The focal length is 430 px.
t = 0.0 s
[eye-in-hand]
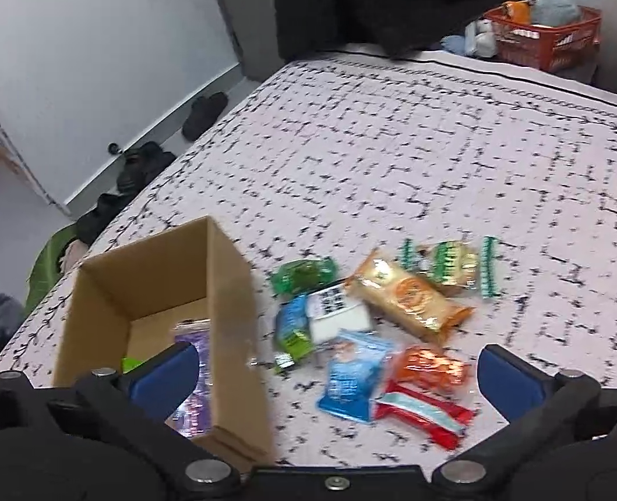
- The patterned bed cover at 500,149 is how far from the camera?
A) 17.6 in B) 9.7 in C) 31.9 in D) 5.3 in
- A)
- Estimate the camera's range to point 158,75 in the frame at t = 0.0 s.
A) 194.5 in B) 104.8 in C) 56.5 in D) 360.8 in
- C)
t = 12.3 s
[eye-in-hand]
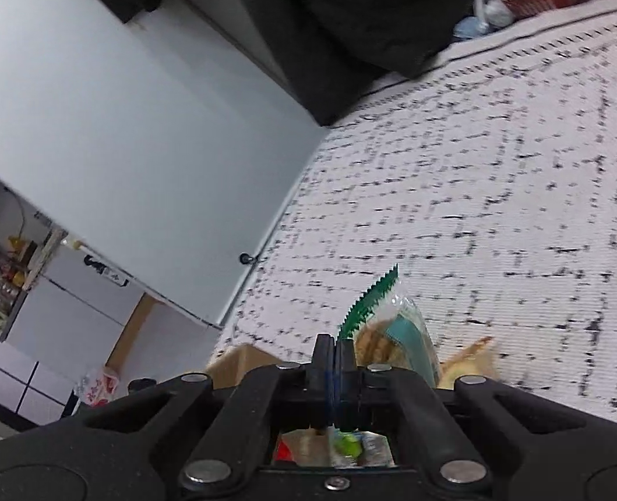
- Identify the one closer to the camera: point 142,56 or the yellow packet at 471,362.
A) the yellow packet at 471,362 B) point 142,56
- A)
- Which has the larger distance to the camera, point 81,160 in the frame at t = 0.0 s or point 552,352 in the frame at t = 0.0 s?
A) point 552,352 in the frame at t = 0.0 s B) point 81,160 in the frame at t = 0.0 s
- B)
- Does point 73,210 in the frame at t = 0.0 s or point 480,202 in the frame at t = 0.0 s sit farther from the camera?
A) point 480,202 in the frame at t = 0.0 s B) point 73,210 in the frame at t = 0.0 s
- B)
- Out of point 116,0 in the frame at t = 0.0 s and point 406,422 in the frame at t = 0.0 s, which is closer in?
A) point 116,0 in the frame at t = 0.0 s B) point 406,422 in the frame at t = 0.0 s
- B)
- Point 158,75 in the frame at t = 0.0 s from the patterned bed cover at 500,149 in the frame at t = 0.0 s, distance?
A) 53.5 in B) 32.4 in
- A)
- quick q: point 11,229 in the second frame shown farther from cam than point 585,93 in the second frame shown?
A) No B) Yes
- B)
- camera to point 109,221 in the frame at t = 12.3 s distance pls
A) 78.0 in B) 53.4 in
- B)
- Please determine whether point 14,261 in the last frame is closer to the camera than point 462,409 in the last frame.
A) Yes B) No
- B)
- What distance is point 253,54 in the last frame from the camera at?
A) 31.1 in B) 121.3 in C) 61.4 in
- C)
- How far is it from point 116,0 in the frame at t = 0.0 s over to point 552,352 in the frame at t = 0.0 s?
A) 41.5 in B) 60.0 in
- B)
